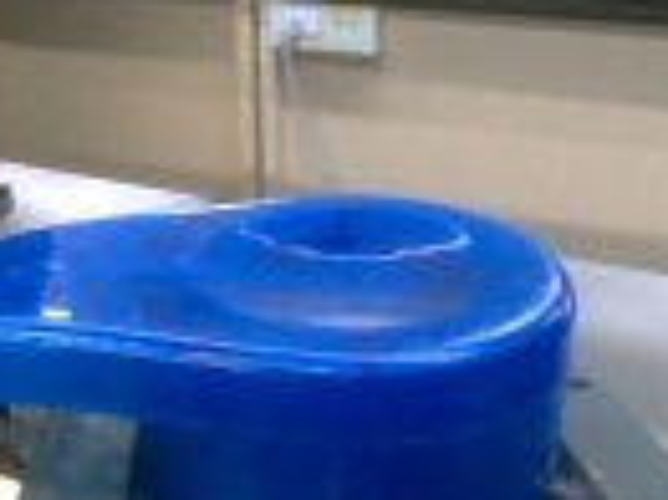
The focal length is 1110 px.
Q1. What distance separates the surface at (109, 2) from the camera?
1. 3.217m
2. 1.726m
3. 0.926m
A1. 2

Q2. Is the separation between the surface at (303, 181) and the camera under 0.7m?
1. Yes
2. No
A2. 2

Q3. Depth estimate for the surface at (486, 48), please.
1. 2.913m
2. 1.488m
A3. 2

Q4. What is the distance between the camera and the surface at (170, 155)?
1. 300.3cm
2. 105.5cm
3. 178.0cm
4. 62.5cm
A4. 3

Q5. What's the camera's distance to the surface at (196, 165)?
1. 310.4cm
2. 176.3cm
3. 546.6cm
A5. 2

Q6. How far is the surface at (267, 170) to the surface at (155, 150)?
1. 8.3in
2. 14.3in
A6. 1

